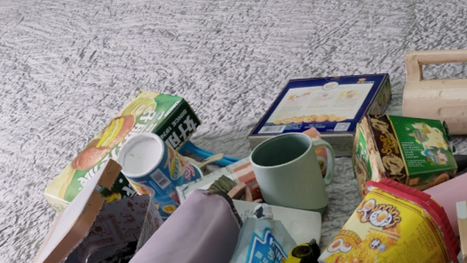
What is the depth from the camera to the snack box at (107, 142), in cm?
125.9
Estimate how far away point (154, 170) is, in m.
1.110
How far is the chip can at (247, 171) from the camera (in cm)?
114.5
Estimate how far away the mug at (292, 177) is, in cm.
108.1
